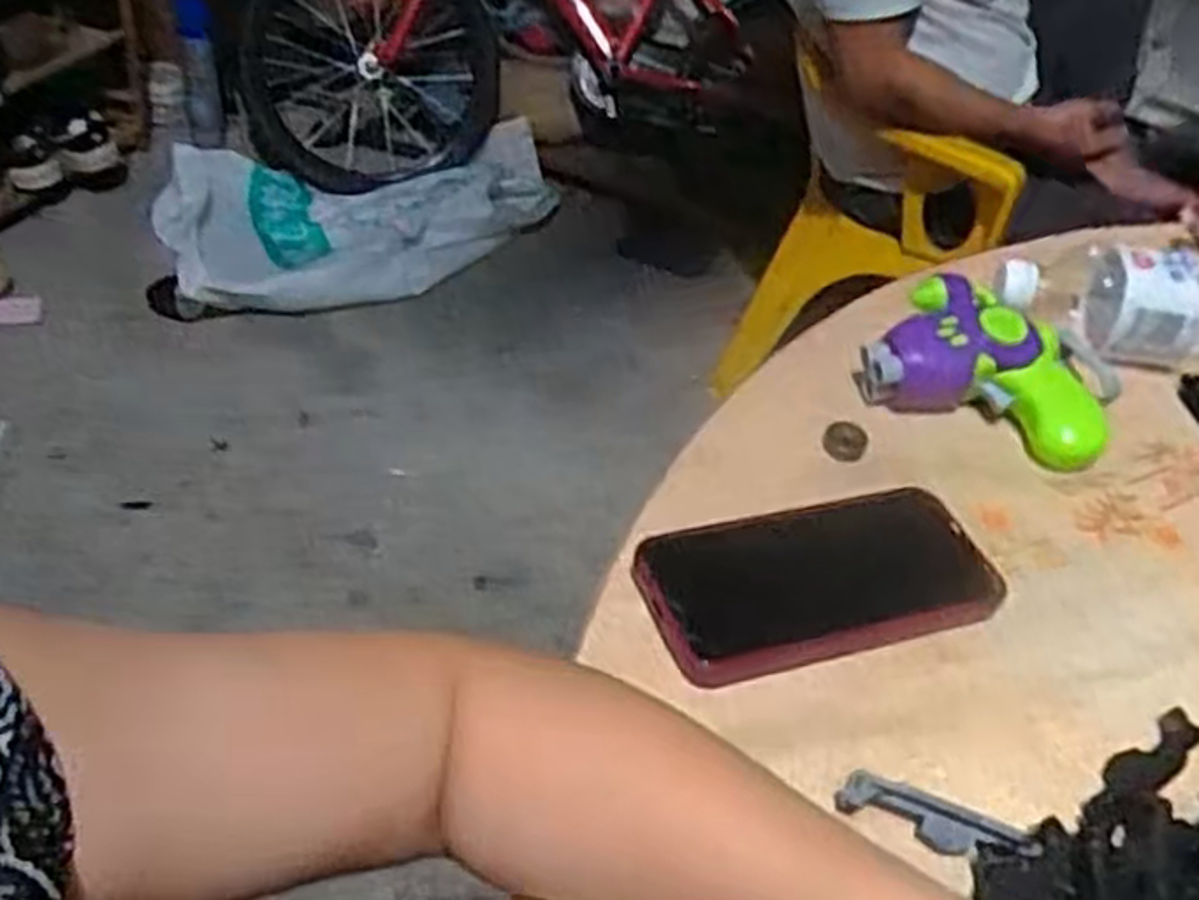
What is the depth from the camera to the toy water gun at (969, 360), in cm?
60.0
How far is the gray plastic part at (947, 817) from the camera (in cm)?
41.4
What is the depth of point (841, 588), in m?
0.488
